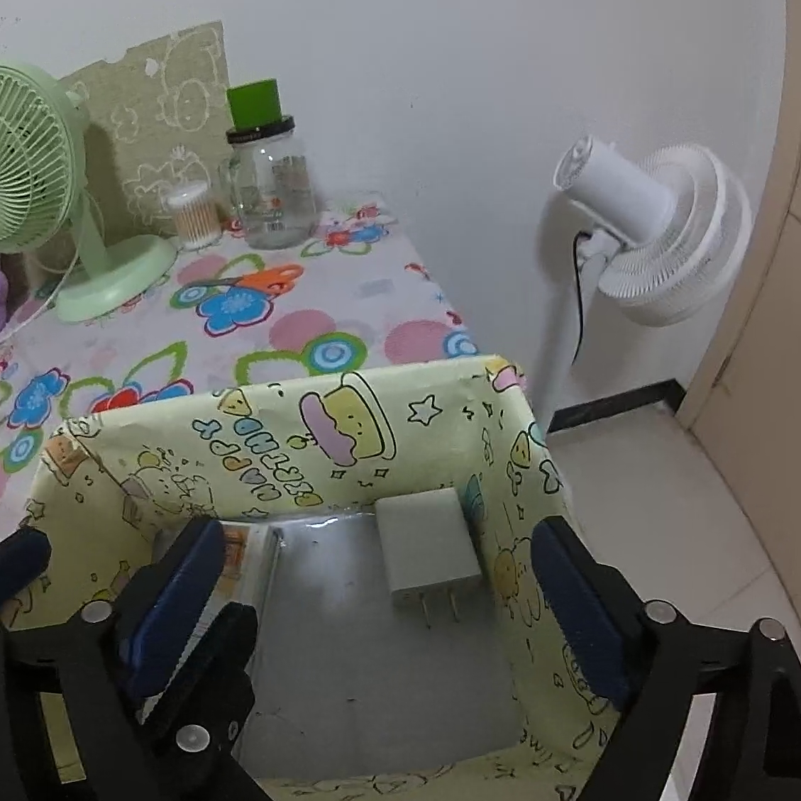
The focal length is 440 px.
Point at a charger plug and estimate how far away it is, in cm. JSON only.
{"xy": [428, 550], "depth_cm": 17.8}
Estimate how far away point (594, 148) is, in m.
0.41
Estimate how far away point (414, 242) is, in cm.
63.3
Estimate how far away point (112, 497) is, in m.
0.17
